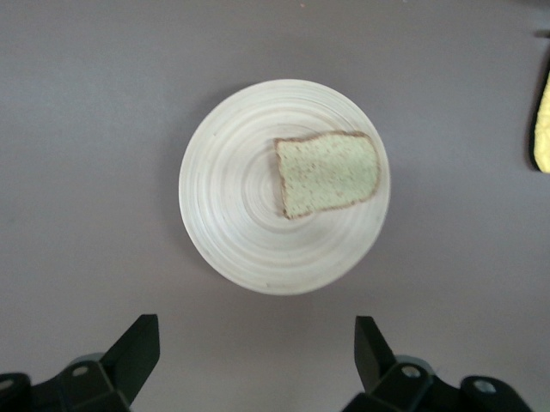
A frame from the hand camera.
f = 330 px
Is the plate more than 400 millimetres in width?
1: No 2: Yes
1: No
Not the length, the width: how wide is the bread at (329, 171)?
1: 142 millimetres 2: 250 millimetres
1: 142 millimetres
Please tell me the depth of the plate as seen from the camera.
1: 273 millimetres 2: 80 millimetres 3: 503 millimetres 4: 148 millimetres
3: 503 millimetres
